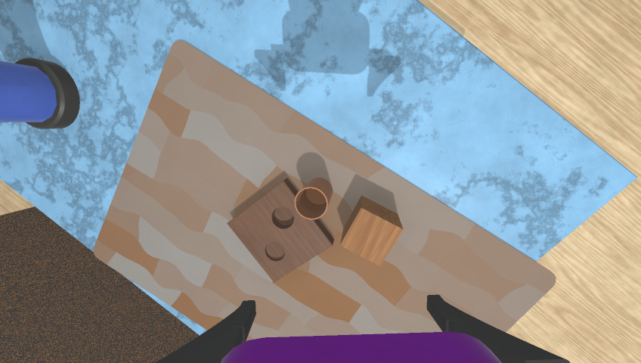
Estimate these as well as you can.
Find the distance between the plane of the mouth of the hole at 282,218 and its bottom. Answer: 12 mm
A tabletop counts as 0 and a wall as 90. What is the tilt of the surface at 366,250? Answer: 0 degrees
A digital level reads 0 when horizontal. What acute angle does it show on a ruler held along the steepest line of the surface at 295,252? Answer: 0 degrees
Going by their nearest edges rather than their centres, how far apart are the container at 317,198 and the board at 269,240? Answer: 6 mm
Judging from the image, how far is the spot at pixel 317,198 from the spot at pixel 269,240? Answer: 82 mm
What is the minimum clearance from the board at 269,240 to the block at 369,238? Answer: 19 mm
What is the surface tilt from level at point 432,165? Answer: 0 degrees
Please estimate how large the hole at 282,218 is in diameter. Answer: 29 mm
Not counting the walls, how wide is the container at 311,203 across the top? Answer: 33 mm
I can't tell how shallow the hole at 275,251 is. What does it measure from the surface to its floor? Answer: 5 mm
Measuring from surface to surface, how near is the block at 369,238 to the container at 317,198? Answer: 31 mm
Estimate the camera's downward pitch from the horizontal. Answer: 75 degrees
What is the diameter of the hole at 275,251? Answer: 27 mm
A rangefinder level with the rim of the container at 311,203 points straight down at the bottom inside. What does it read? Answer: 49 mm
